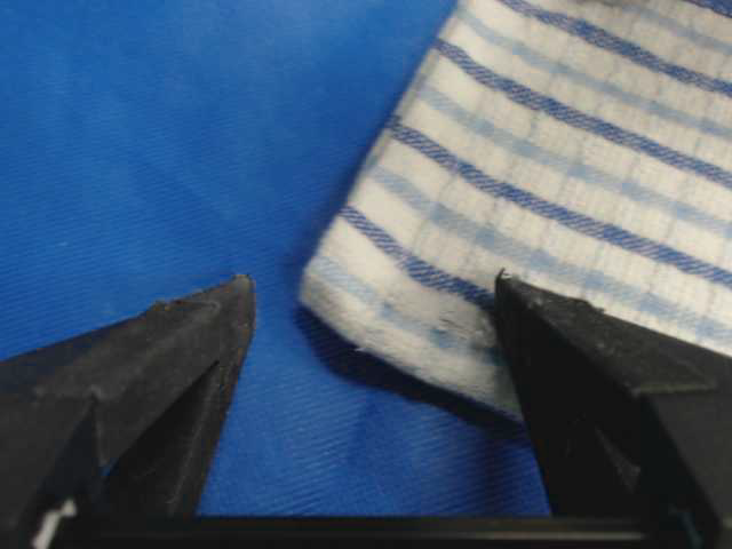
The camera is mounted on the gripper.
What's the z-distance of the point at (667,209) from the camera? (Unit: m) Just the number.
0.179
Say which is nearer to the lens: the point at (341,72) or the point at (447,336).
point at (447,336)
Say whether the point at (716,165) is located less than 0.1 metres from the camera that shot this.
Nope.
How far from the camera would you say the point at (717,276) is? (Unit: m) Just the number.
0.172
